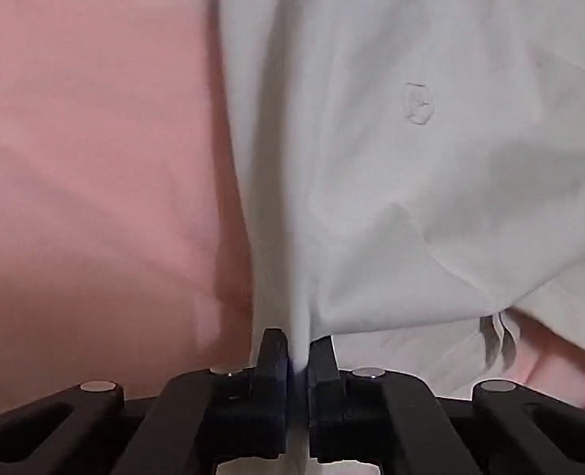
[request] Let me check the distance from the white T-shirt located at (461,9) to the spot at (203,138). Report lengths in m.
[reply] Approximately 0.149m.
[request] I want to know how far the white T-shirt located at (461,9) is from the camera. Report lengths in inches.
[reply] Approximately 10.5in.
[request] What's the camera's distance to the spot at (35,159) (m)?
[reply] Approximately 0.187m.
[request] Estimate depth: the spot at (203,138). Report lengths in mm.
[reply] Approximately 211mm.
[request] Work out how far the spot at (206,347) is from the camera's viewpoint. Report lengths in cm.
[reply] Approximately 19.0cm.
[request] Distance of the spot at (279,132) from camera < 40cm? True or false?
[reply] True.
